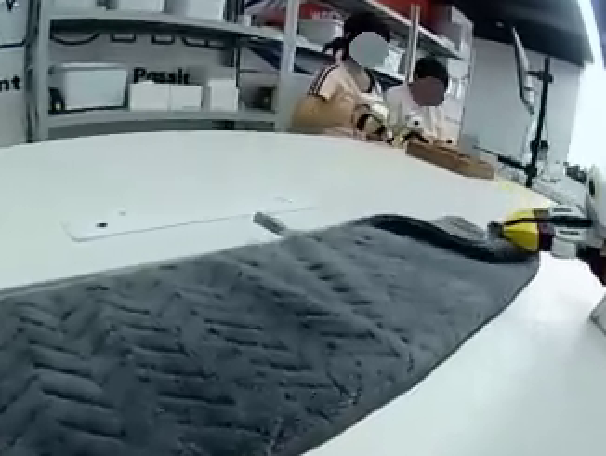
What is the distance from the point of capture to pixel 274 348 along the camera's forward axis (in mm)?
194

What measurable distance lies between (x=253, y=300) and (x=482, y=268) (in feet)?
0.92

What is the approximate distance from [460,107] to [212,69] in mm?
3428

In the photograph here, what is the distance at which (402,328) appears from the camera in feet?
0.79

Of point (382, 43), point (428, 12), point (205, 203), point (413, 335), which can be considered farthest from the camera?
point (428, 12)

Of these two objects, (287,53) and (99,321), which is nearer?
(99,321)

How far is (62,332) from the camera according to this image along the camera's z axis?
16.7 cm

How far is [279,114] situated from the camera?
2492 millimetres

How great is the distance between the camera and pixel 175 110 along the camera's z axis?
217.1 cm

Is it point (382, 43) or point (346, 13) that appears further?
point (346, 13)

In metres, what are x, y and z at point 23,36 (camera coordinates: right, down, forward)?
(-1.554, -1.295, 1.755)

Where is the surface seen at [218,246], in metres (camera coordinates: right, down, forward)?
(-0.072, 0.016, 0.331)

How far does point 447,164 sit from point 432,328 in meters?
1.17

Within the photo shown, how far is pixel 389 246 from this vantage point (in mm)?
390

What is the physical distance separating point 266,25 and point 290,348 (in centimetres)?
293.3

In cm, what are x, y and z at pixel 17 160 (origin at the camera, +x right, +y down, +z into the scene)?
(-49.1, -14.7, 56.2)

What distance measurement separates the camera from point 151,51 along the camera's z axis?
2.42 meters

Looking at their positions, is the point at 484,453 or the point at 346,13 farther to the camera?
the point at 346,13

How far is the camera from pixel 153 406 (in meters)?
0.14

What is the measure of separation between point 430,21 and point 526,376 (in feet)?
17.96

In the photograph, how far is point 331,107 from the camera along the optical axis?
1.57 metres

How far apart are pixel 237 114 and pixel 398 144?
1.23 metres

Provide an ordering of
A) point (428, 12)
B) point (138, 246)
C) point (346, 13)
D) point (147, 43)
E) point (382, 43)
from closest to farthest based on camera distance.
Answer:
point (138, 246) → point (382, 43) → point (147, 43) → point (346, 13) → point (428, 12)
